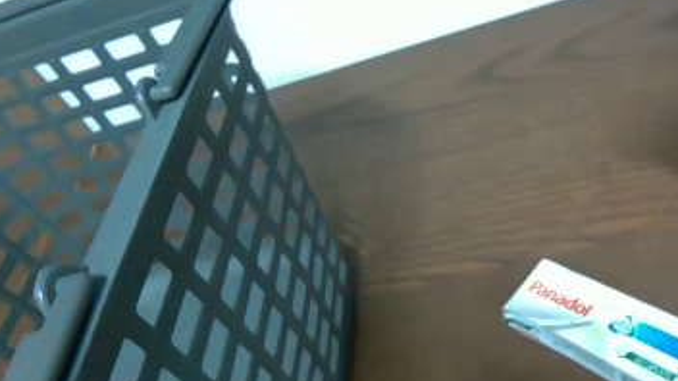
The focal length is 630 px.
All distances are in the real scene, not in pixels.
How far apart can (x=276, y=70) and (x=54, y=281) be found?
0.603 m

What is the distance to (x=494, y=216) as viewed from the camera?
509 millimetres

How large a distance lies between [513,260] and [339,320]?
14.0cm

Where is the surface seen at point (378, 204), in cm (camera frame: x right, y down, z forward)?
(3.8, 1.3, 57.7)

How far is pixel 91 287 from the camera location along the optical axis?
210 millimetres

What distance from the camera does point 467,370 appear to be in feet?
1.401

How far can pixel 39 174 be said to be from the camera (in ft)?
1.630

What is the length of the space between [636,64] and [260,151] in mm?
386

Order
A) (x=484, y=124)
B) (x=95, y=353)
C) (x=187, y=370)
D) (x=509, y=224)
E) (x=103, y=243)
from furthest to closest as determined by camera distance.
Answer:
(x=484, y=124) > (x=509, y=224) > (x=187, y=370) > (x=103, y=243) > (x=95, y=353)

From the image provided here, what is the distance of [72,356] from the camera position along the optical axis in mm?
195

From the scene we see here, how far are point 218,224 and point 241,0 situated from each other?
0.482 meters

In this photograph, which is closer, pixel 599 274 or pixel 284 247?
pixel 284 247

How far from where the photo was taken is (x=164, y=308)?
25.1 centimetres

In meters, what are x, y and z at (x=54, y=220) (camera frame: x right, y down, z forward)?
(-0.214, 0.023, 0.516)

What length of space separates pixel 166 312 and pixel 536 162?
1.218ft

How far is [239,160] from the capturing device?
34.1 centimetres

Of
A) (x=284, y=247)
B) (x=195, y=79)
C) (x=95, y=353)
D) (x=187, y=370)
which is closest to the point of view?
(x=95, y=353)

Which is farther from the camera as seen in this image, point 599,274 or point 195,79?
point 599,274

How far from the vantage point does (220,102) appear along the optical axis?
353mm

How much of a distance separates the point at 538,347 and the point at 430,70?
1.194 ft

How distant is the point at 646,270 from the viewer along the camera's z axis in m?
0.415

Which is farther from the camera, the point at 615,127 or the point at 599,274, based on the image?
the point at 615,127

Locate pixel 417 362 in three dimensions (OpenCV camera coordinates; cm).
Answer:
(5.7, 12.5, 44.8)
